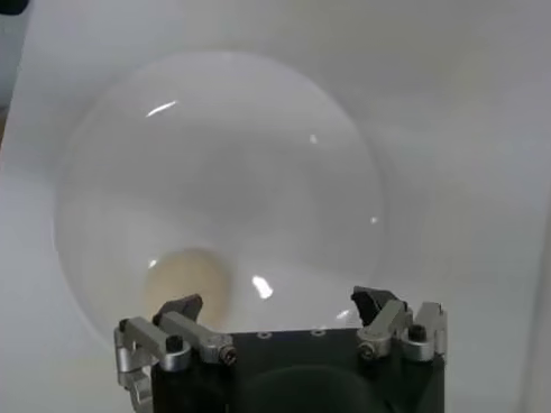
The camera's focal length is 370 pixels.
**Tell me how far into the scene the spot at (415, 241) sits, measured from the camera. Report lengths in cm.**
41.4 cm.

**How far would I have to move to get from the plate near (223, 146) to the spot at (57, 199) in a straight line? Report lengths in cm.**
16.3 cm.

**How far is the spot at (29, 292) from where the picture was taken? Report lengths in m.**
0.339 m.

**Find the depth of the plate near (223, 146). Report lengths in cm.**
37.4 cm.

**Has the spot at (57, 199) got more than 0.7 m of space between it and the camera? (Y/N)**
N.

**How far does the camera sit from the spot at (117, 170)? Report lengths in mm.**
350 mm.

